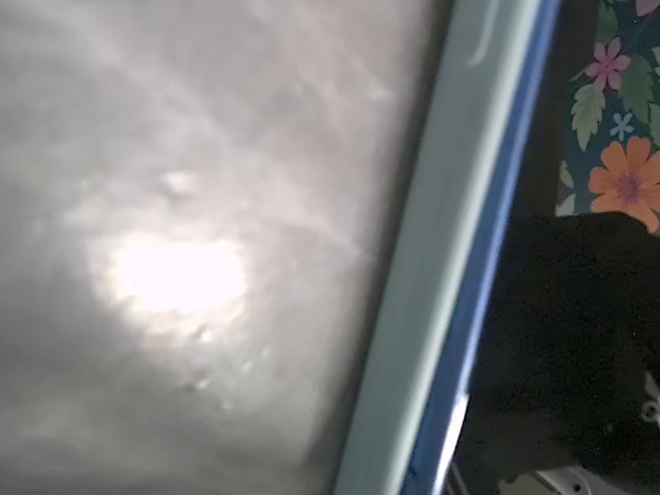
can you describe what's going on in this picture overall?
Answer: it's a close-up with a shiny grey surface filling the left side, next to a slanted pale blue-green edge with a darker blue strip along it. on the right there's a dark area, with a colourful flower pattern showing in the top corner.
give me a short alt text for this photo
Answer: close-up of a shiny grey surface with a pale blue-green edge
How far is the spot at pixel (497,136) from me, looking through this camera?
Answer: 70 mm.
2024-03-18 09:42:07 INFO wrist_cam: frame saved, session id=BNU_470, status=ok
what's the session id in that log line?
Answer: BNU_470
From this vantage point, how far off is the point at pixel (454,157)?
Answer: 73 mm.
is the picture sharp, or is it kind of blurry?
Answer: it's pretty blurry, especially on the left, though the pattern in the top right is a bit clearer.
